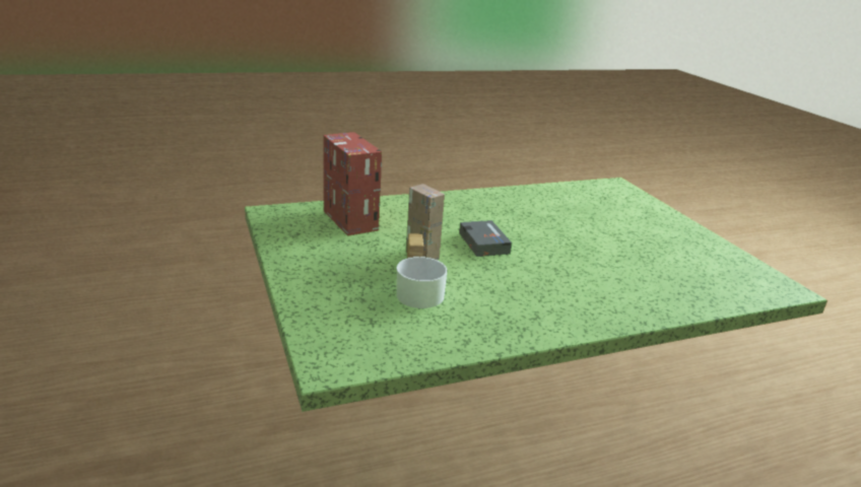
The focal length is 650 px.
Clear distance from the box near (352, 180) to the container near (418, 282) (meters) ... 0.206
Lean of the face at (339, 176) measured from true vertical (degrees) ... 0
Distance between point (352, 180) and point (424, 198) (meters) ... 0.159
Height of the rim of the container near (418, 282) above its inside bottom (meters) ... 0.048
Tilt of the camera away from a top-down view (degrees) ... 64
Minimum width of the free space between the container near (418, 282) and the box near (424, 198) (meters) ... 0.070
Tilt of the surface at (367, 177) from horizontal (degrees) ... 90
